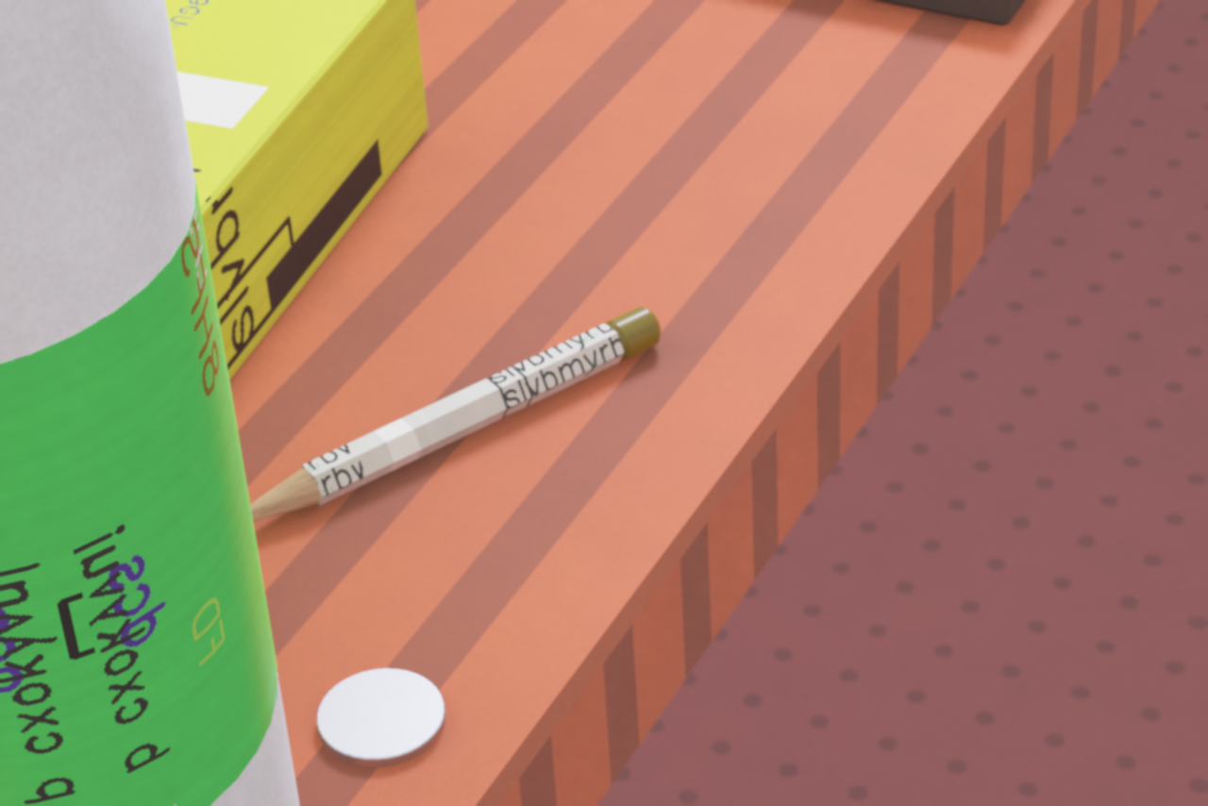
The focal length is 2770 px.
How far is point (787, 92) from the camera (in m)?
0.54
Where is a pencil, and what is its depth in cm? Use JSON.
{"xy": [461, 413], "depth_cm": 45.5}
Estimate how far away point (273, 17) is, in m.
0.50
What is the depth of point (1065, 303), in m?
1.97
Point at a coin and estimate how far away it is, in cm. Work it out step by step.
Location: (380, 717)
Edge pixels: (317, 718), (444, 718)
Size in pixels = 444 - 317 = 127 px
Real size ≈ 1.9 cm
Distance from the camera = focal length * real size / size in pixels = 2770 * 1.9 / 127 = 41.4 cm
